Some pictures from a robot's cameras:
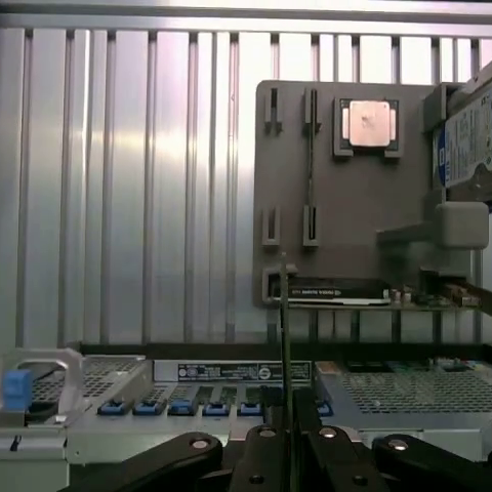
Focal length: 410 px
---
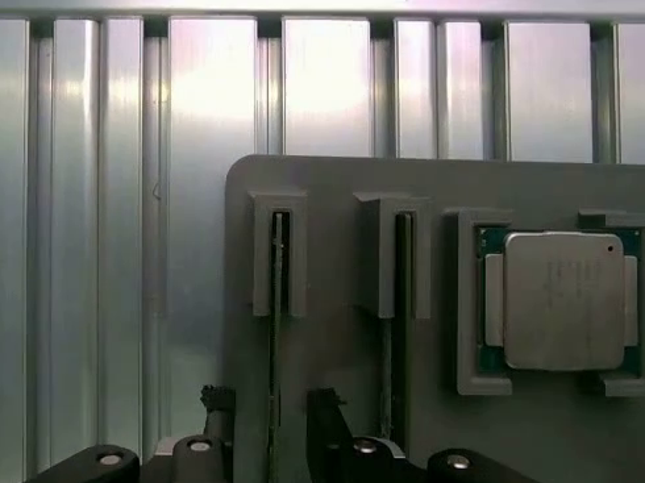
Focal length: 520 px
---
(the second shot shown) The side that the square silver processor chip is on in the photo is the right.
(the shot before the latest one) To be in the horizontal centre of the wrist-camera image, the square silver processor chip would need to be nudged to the left.
